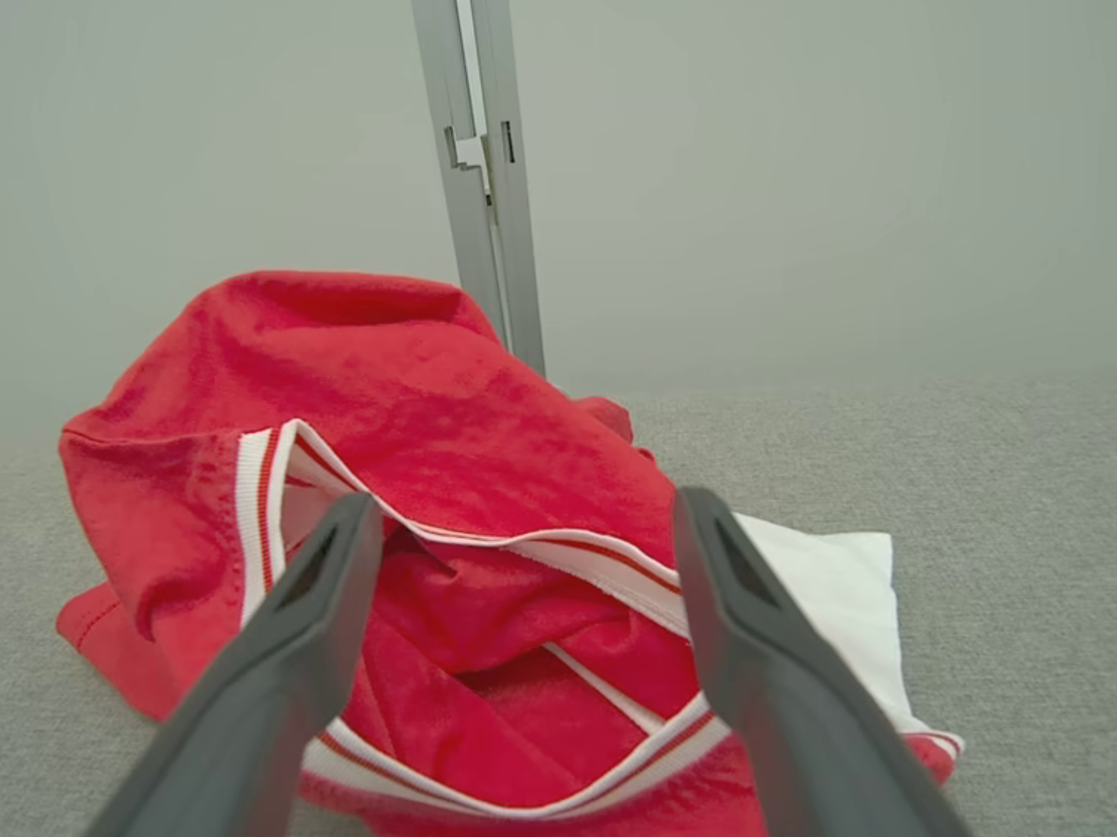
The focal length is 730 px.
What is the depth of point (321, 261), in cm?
72.9
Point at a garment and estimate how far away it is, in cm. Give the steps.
Position in the image: (534, 762)
Edges: (333, 807), (564, 395)
Size in the image = √((564 - 333)² + (807 - 395)²) = 472 px
Actual size ≈ 13.6 cm
Depth = focal length × actual size / size in the image = 730 × 13.6 / 472 = 21.0 cm
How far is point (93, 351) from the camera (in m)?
0.823
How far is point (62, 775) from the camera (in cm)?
24.0
